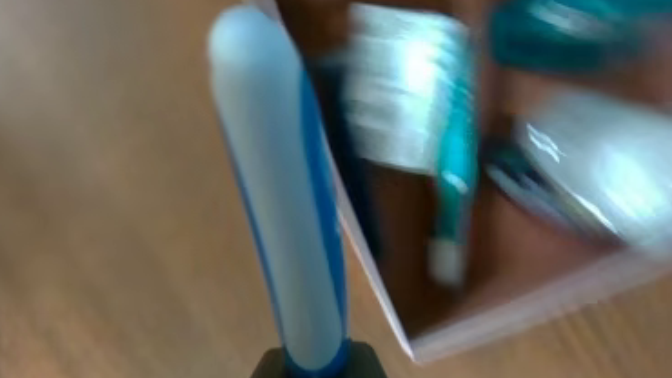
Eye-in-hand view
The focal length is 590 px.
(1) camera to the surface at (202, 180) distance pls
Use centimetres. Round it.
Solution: 35 cm
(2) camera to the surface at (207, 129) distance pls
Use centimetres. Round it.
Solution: 35 cm
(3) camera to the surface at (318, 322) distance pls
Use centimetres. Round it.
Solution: 8 cm
